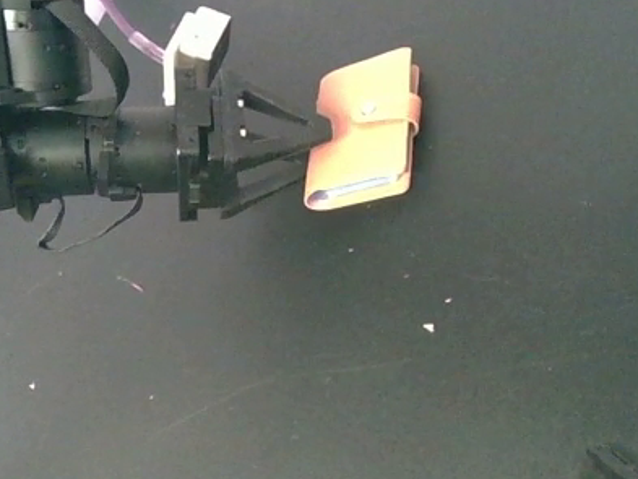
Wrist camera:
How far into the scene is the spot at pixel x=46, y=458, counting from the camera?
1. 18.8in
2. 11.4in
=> 1. 18.8in
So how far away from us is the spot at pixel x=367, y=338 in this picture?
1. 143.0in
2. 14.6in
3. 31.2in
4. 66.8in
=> 2. 14.6in
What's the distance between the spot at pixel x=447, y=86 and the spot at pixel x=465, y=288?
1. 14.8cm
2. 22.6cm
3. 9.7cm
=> 1. 14.8cm
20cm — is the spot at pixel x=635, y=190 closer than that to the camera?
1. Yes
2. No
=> 2. No
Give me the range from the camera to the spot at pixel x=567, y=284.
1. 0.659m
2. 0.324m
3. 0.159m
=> 2. 0.324m
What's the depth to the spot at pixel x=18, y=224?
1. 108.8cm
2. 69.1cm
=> 2. 69.1cm
